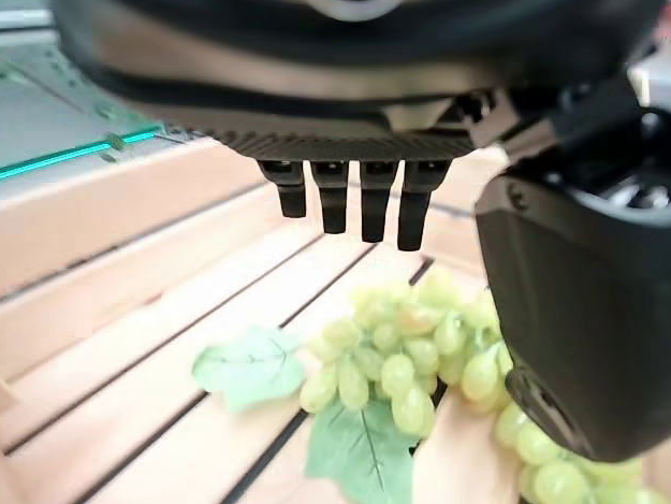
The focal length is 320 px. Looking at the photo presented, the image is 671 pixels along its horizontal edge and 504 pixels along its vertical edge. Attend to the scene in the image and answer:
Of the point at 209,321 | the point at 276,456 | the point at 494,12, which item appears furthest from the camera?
the point at 209,321

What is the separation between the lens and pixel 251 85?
56 mm

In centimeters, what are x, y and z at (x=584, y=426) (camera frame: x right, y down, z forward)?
(5.8, 4.1, 7.3)

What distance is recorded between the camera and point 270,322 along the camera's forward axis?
271 mm

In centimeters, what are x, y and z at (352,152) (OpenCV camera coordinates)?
(0.4, -2.2, 7.3)

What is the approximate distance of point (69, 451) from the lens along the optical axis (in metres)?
0.195

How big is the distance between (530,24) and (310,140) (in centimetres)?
4.1

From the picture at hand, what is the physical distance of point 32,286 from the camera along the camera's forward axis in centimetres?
24.6

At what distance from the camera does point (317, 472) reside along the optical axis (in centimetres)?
18.3

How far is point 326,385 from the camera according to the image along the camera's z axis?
0.686ft

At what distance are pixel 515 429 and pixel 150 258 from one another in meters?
0.303

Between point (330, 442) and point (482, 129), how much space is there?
0.192 metres

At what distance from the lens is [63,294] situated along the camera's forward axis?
261 mm

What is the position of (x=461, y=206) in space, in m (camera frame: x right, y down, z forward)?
(0.121, -0.044, 0.310)

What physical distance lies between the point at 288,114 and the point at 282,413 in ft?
0.657

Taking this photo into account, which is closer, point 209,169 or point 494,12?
point 494,12

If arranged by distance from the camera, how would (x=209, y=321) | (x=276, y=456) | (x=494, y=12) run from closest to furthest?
(x=494, y=12) → (x=276, y=456) → (x=209, y=321)

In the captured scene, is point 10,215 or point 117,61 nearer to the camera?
point 117,61

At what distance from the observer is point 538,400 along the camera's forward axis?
3.28 inches

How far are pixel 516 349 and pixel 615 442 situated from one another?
2.7cm

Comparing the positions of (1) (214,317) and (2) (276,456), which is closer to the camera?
(2) (276,456)

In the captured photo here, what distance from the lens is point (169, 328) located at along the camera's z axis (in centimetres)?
27.4

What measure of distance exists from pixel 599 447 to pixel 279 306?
0.239 m
